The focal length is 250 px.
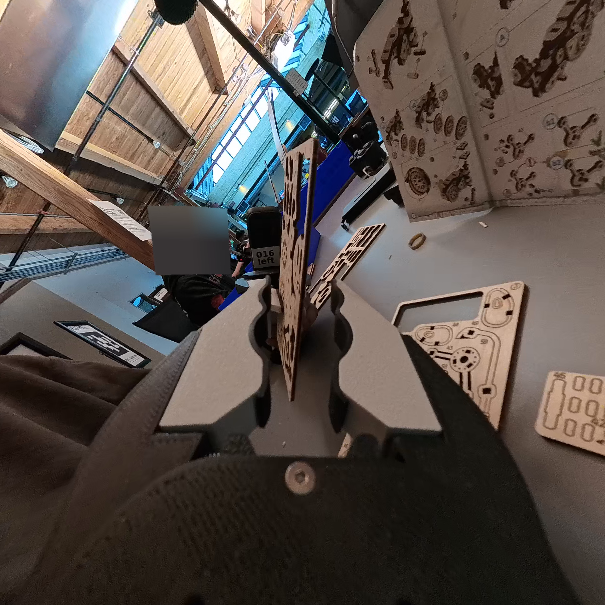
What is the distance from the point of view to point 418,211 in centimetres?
26.3

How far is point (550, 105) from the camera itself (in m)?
0.14

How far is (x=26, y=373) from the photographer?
1.049 feet

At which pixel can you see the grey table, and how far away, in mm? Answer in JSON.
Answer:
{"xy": [458, 255], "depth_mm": 205}

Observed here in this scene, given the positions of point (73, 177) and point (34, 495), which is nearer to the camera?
point (34, 495)

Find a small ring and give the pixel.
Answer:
(417,240)

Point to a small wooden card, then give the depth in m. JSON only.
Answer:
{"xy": [573, 412], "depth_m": 0.096}

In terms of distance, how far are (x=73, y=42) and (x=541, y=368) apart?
2883 mm

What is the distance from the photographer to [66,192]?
5.739 ft

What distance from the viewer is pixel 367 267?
334mm

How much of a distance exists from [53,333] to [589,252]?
15.582 feet

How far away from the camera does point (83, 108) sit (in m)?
3.17

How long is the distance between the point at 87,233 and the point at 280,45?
5.24m

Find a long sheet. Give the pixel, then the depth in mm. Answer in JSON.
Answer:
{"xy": [347, 258], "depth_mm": 406}

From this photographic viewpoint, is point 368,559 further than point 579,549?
No

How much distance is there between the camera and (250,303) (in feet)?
0.36

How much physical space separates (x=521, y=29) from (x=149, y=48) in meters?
5.07

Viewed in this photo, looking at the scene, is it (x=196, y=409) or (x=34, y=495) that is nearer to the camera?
(x=196, y=409)

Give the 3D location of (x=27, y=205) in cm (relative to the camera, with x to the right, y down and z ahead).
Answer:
(-369.7, -130.6, 340.9)

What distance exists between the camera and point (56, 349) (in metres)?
3.28

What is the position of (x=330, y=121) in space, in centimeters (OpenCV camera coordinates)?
(50.5, -323.5, 454.3)
